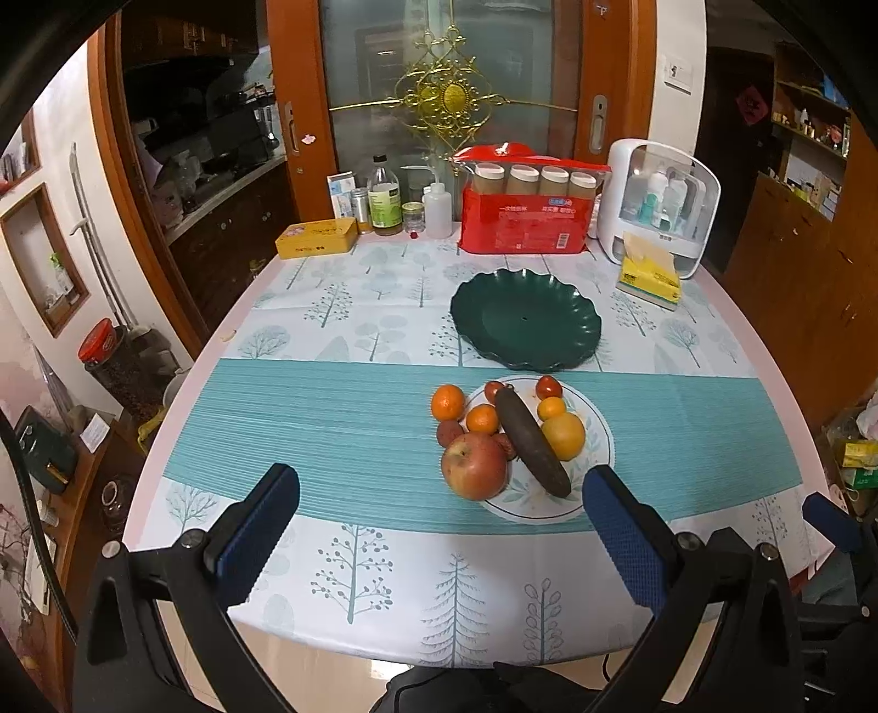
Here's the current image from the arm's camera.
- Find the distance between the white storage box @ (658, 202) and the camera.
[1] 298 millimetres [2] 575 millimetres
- [2]
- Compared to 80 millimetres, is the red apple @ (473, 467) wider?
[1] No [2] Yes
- [1]
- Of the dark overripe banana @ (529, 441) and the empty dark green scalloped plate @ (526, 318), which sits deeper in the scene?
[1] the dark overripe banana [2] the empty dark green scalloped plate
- [2]
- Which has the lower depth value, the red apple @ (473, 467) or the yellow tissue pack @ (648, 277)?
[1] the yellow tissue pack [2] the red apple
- [2]
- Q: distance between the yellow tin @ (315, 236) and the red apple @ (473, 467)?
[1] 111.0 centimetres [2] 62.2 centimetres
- [2]
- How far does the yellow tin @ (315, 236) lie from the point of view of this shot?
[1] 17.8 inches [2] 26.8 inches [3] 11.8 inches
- [2]
